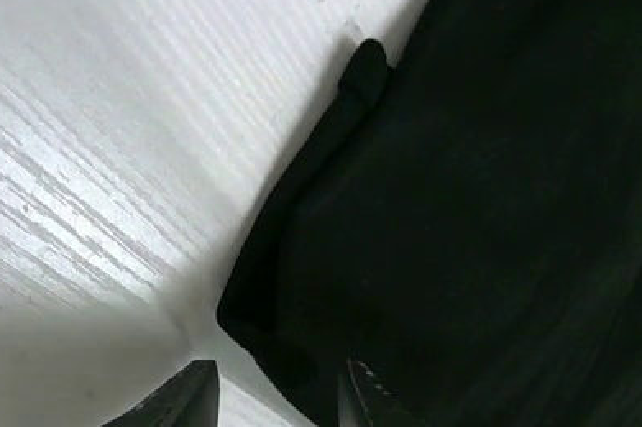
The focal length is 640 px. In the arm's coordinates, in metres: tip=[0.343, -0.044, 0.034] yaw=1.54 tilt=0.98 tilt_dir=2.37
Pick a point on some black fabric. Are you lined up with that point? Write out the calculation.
Black fabric: pixel (495, 229)
Spot straight below the gripper: (216, 357)
Gap right in the picture ≈ 0.128 m
Gap up in the picture ≈ 0.024 m
Picture right, in the arm's axes = (cos(yaw), sin(yaw)) = (cos(1.54), sin(1.54)) = (0.031, 1.000)
Picture up, in the arm's axes = (-sin(yaw), cos(yaw)) = (-1.000, 0.031)
Move = gap right * picture right + gap up * picture up = 0.128 * (0.031, 1.000) + 0.024 * (-1.000, 0.031) = (-0.020, 0.129) m
Target = tip + move = (0.343, -0.044) + (-0.020, 0.129) = (0.323, 0.085) m
Distance to move = sqrt((-0.020)^2 + 0.129^2) = 0.131 m
Lined up (within 0.02 m)? 0.131 >= 0.02, so no
